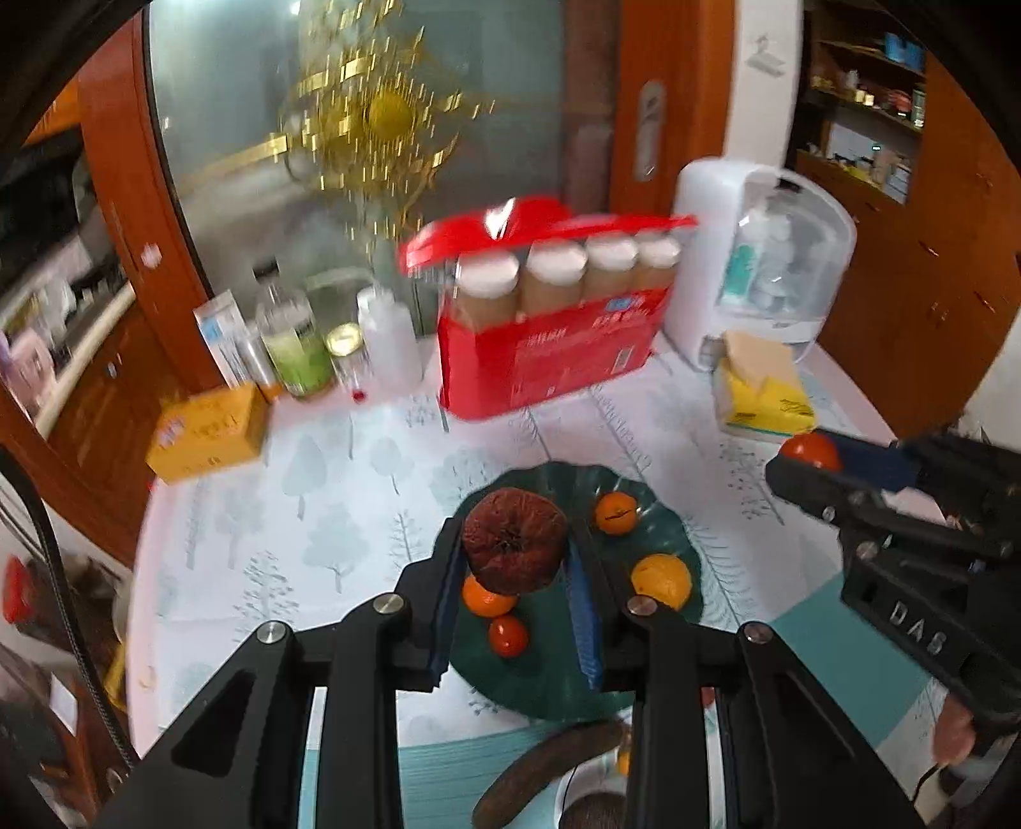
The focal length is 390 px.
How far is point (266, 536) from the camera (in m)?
0.358
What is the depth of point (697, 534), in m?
0.359
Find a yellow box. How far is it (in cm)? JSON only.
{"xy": [214, 430], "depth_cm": 39.5}
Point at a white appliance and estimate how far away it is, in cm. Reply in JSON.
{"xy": [767, 254], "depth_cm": 43.9}
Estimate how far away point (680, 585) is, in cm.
27.8
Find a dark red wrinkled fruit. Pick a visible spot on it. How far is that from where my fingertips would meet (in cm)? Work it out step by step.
Where the fingertips would meet: at (507, 534), depth ≈ 13.1 cm
Dark red wrinkled fruit: at (515, 534), depth ≈ 10.8 cm
Ahead = object depth − fingertip depth = 10.8 − 13.1 = -2.3 cm
Right of the fingertips ≈ 0.2 cm
Down from the fingertips ≈ -0.6 cm
Straight-line distance = √(ahead² + right² + down²) = √((-2.3)² + 0.2² + (-0.6)²) = 2.4 cm
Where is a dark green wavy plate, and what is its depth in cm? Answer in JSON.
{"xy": [544, 683], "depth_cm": 26.8}
